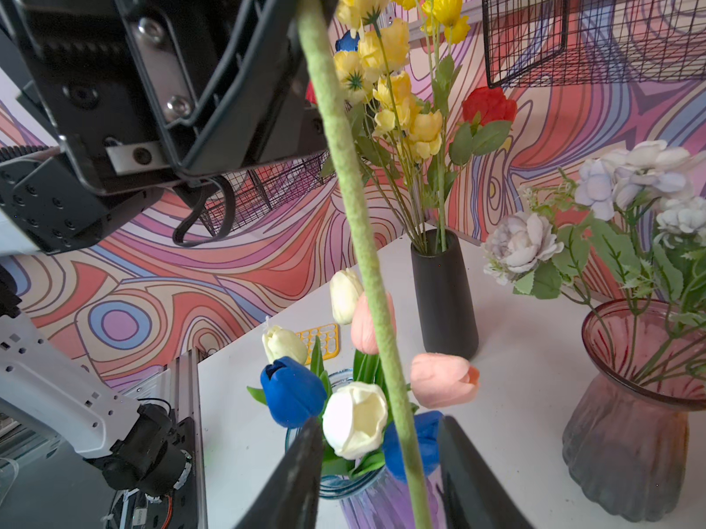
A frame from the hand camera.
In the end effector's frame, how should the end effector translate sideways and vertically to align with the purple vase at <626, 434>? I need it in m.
The in-plane displacement from the gripper axis to the purple vase at <626, 434> amounts to 0.228 m to the right and 0.166 m down.
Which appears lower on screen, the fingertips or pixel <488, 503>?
Pixel <488, 503> is lower in the picture.
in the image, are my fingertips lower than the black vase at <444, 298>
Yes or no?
Yes.
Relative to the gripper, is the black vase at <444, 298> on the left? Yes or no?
No.
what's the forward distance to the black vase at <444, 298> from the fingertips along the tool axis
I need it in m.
Approx. 0.318 m.
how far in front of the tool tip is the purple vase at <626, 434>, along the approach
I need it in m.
About 0.118 m along the axis.
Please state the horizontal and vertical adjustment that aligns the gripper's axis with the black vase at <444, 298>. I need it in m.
The in-plane displacement from the gripper axis to the black vase at <444, 298> amounts to 0.096 m to the right and 0.157 m down.
